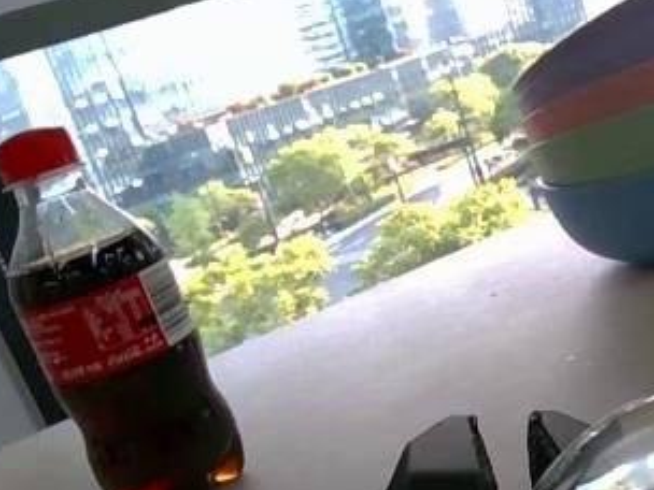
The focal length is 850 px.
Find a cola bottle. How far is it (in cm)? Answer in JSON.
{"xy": [97, 299], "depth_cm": 29.8}
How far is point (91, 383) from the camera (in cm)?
30.7
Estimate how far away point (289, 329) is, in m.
0.578
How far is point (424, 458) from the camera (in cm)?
8.0
